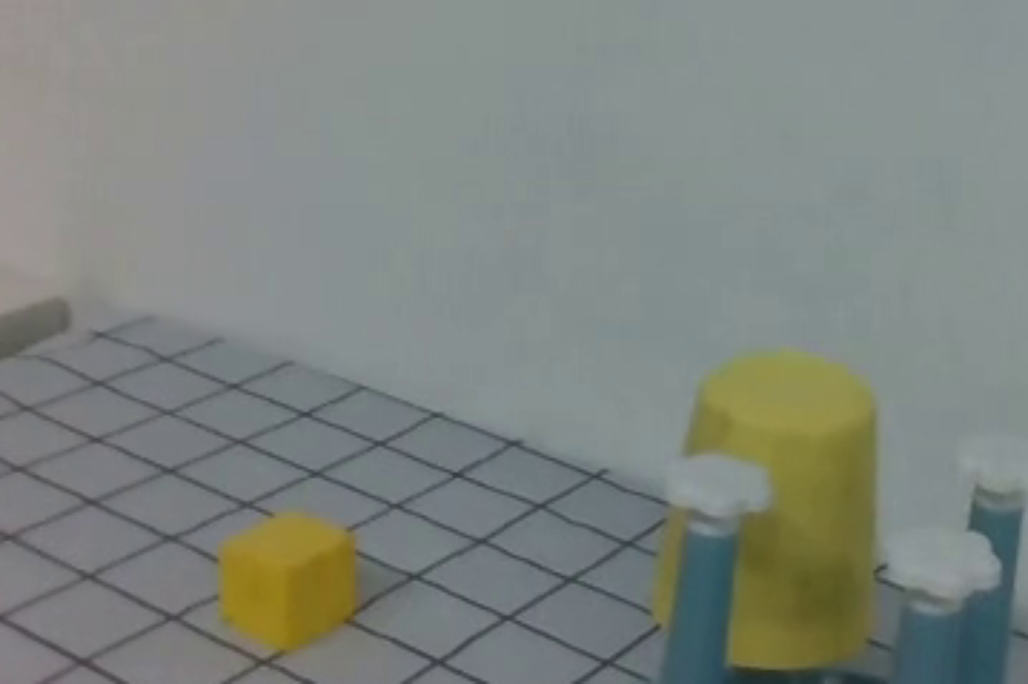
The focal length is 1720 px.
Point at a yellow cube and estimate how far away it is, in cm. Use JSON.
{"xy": [290, 565], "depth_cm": 54.7}
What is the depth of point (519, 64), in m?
0.67
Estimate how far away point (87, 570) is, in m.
0.59
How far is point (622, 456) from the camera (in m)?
0.70
